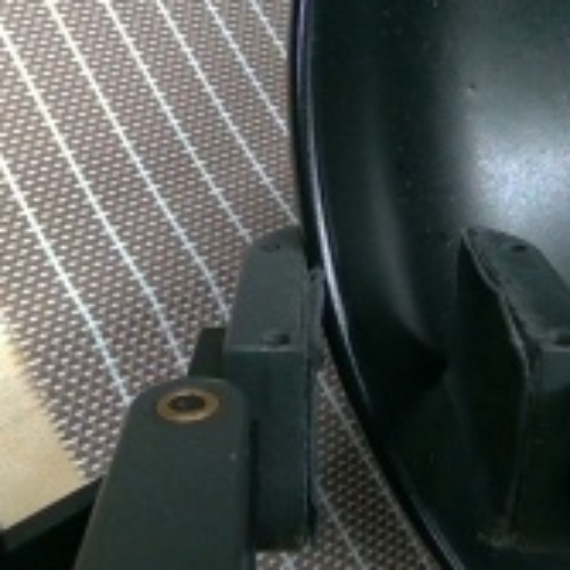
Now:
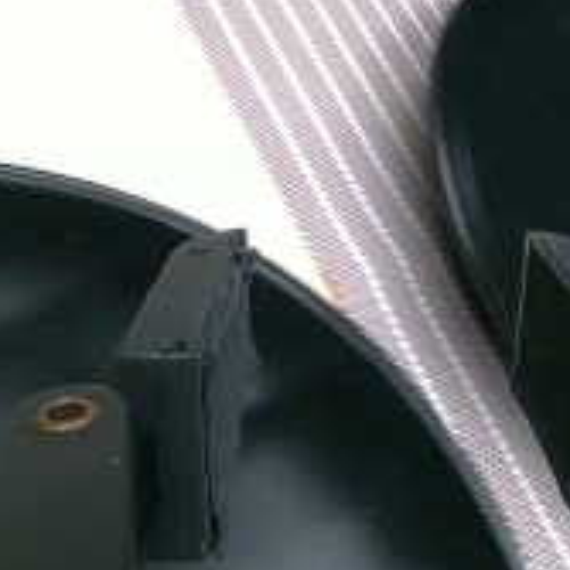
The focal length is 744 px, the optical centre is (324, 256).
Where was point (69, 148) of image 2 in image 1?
out of view
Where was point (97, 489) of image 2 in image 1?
on the gripper
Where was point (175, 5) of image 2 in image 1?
out of view
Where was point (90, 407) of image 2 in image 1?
on the gripper
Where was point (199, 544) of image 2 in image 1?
on the gripper
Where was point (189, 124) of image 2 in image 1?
out of view
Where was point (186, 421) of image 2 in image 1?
on the gripper
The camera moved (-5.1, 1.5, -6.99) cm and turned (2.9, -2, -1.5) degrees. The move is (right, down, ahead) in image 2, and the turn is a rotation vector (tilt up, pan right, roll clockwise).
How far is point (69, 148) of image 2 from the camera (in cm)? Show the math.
Same point in image 1: out of view, so can't triangulate
Depth ≈ 18.7 cm
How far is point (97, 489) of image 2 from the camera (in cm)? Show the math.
Same point in image 1: it moves with the camera, so can't triangulate
Depth ≈ 5.9 cm
